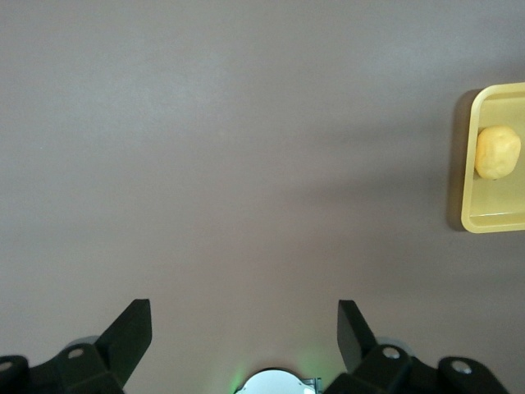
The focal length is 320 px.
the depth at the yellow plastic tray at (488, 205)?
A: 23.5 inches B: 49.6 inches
A

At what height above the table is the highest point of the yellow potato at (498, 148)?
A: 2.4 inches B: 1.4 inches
B

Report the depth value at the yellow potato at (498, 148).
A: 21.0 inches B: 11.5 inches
A

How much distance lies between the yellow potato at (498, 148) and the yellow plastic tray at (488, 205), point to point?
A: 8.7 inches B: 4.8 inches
B

